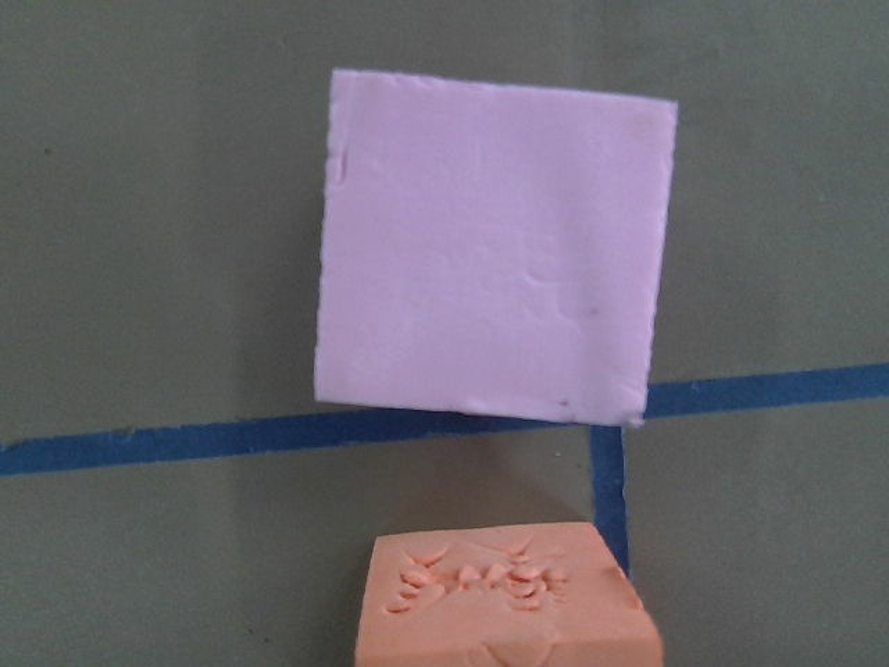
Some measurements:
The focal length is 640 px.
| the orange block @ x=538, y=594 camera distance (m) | 0.14 |
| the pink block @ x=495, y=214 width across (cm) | 6 |
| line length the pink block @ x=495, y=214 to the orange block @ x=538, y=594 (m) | 0.08 |
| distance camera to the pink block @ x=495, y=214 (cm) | 12 |
